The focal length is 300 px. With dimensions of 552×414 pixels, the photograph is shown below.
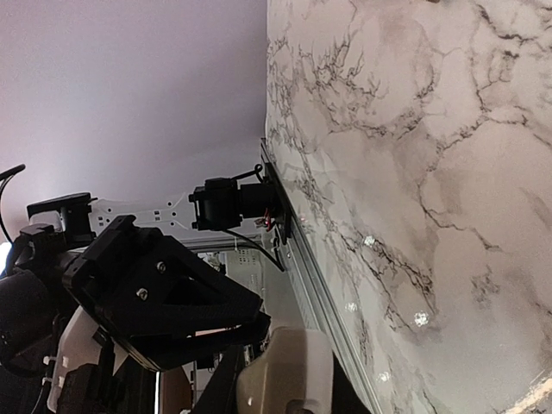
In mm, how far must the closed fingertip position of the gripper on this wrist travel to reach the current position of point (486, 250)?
90

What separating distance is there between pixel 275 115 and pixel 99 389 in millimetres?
474

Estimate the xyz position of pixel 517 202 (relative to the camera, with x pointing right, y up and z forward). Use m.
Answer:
(0.087, 0.001, 0.079)

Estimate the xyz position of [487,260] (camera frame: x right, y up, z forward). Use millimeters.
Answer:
(87, -22, 94)

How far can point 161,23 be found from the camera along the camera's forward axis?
52.7 cm

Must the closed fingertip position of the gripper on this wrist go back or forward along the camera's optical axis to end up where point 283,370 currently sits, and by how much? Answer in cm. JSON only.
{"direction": "back", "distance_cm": 4.0}

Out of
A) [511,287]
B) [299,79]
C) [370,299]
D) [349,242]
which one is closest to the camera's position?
[511,287]

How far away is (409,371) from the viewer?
0.15m

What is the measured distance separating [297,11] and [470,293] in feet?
1.13

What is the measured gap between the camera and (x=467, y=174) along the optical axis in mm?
105

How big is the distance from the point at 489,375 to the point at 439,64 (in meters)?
0.14

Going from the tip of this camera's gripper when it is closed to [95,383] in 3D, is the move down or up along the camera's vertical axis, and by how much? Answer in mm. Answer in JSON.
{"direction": "down", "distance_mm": 42}

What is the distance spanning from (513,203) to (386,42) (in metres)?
0.12

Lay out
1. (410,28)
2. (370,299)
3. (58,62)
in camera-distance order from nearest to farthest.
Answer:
(410,28) → (370,299) → (58,62)

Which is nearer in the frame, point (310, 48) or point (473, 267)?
point (473, 267)

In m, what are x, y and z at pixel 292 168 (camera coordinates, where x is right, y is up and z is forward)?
(0.033, 0.051, 0.419)

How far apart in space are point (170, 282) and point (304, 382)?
129 millimetres

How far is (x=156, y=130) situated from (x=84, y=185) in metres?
0.26

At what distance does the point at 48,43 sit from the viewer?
0.48m

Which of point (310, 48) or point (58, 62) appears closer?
point (310, 48)

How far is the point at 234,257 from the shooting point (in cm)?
85.5

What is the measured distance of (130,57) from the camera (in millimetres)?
551

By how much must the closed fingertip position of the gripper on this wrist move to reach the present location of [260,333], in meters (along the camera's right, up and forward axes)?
(-0.007, -0.017, 0.054)

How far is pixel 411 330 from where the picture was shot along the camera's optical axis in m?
0.15

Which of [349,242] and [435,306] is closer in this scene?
[435,306]

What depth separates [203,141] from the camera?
688mm

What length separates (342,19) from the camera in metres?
0.20
